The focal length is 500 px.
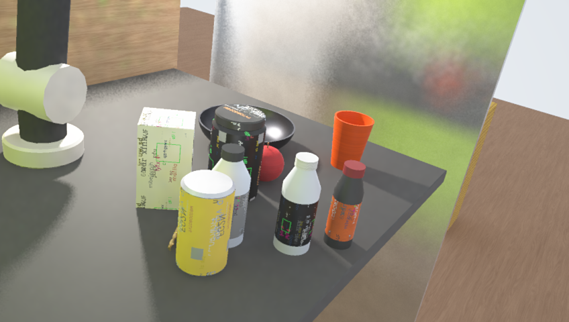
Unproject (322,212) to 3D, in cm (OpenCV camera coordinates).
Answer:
(6.2, 8.4, 81.5)

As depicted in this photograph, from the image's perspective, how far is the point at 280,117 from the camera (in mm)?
1047

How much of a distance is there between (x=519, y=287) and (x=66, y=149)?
202.0 cm

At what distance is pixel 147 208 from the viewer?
29.58 inches

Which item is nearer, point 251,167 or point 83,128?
point 251,167

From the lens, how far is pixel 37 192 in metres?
0.746

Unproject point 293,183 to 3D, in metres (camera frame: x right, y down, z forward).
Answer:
(0.012, 0.030, 0.662)

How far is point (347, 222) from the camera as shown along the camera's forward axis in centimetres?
70.9

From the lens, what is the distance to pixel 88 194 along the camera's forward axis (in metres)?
0.763

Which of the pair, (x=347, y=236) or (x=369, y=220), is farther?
(x=369, y=220)

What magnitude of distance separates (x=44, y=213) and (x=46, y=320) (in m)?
0.212

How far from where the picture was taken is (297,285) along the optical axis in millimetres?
645

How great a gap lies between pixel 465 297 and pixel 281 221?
1.637 metres

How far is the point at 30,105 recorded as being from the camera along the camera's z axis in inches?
30.20

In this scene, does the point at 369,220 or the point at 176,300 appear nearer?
the point at 176,300

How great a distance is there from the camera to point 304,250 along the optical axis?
706 mm

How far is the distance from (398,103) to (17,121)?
0.844 m
